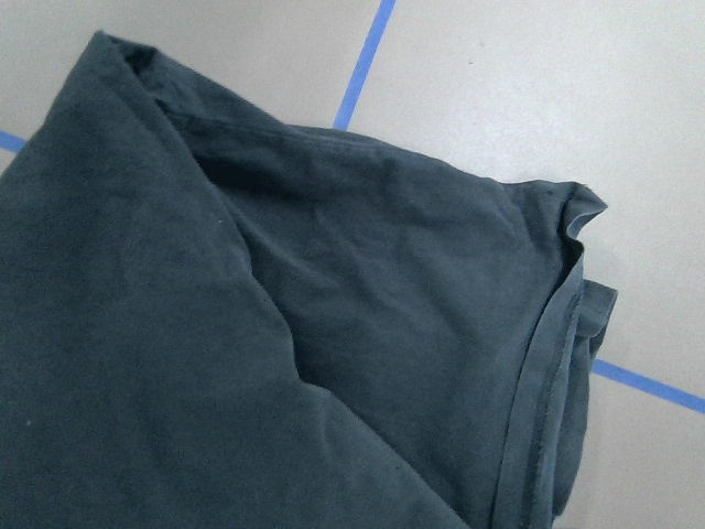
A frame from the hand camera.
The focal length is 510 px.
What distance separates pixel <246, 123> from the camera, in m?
About 0.305 m
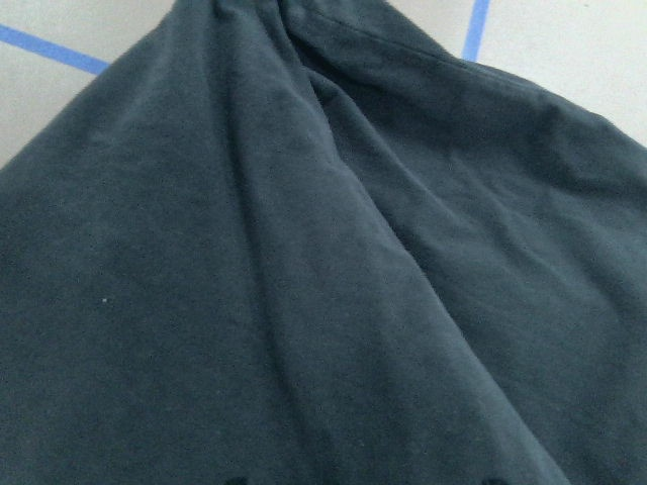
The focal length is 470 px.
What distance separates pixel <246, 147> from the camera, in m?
About 0.213 m
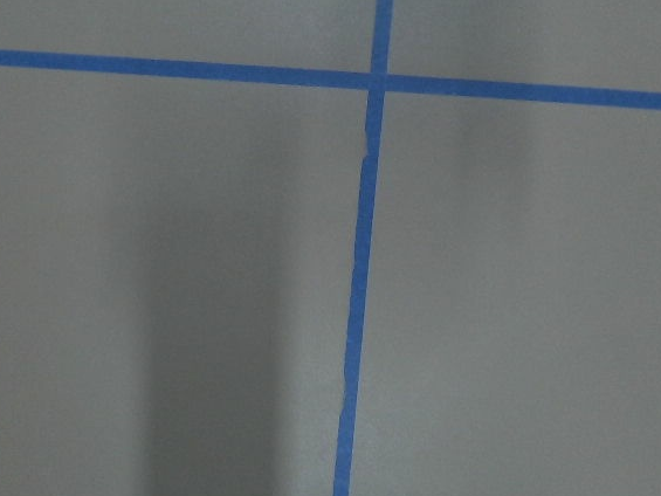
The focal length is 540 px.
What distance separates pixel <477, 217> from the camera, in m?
About 0.332 m
